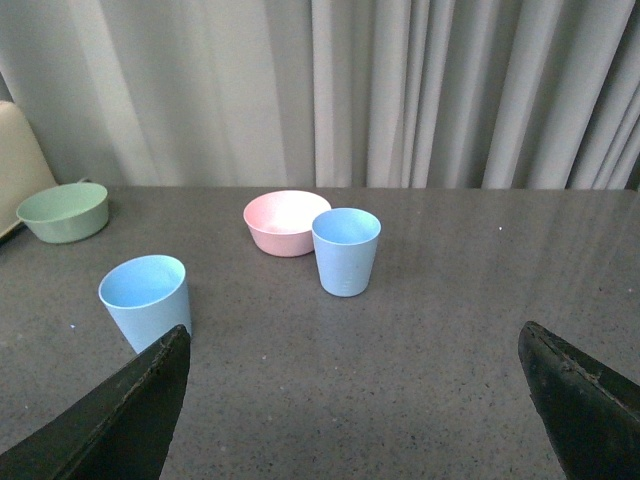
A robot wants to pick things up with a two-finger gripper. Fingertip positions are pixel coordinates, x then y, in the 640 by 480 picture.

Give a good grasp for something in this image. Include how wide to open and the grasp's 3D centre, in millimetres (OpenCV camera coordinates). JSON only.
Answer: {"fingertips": [[305, 257], [384, 262]], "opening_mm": 86, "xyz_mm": [27, 17, 436]}

